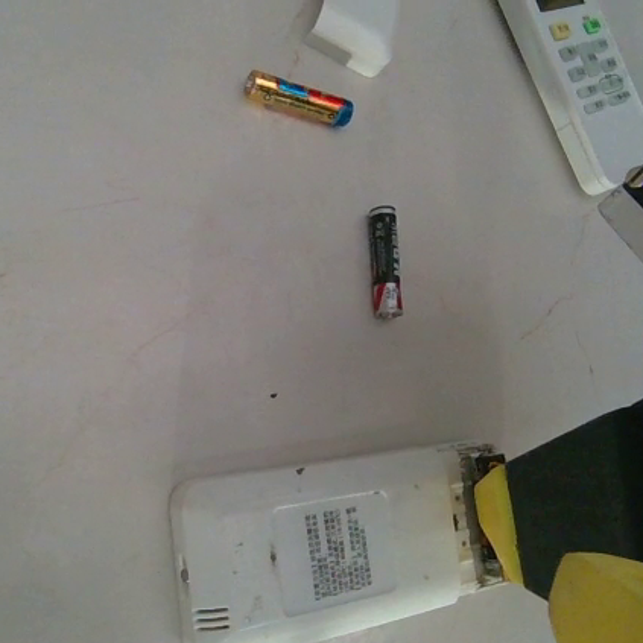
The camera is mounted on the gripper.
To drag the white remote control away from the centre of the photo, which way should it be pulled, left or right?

Right.

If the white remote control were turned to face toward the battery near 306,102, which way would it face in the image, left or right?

Left.

